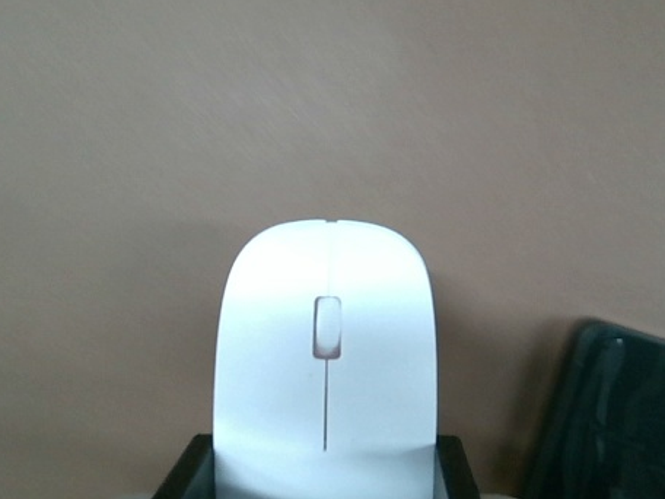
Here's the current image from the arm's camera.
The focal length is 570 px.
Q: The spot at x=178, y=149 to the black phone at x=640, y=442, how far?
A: 210 mm
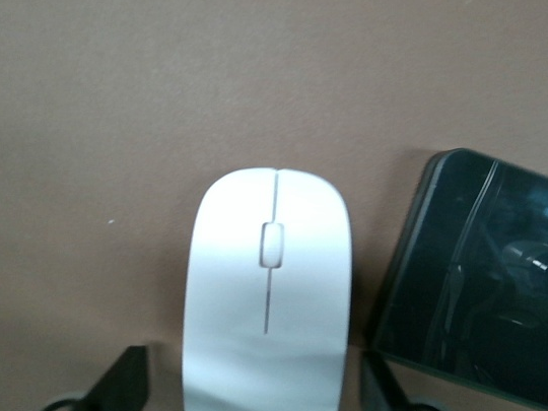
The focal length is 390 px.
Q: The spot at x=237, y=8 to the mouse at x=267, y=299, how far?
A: 111 mm
